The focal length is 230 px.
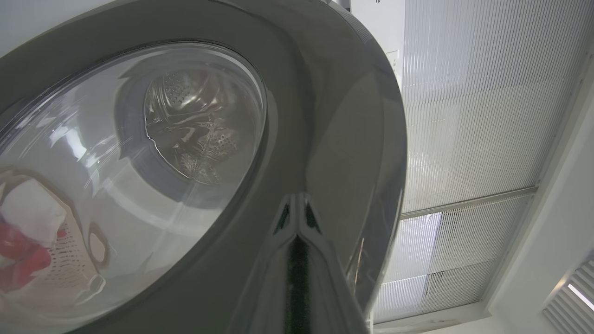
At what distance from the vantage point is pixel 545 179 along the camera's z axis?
1.743m

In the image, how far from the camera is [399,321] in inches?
113.33

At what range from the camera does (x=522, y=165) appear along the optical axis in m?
1.756

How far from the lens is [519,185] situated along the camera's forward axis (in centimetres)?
185.8

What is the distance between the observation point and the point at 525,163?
1.748m

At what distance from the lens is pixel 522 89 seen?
1.462 m

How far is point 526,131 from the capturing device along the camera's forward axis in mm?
1610

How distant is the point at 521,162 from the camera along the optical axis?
174.3cm
